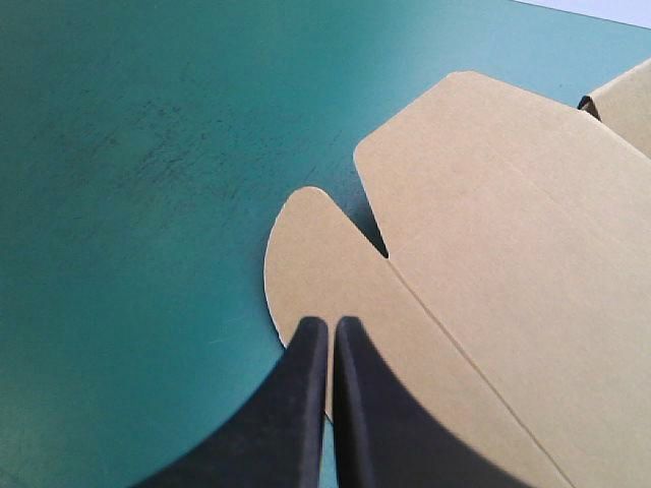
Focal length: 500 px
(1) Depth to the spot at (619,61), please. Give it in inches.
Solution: Around 21.8in.
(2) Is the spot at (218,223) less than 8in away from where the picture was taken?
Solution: No.
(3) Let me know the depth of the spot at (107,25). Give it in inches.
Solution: Around 23.4in.
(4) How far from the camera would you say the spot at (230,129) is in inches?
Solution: Around 19.7in.
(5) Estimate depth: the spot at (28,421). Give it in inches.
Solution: Around 13.4in.
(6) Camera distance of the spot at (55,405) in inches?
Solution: Around 13.7in.
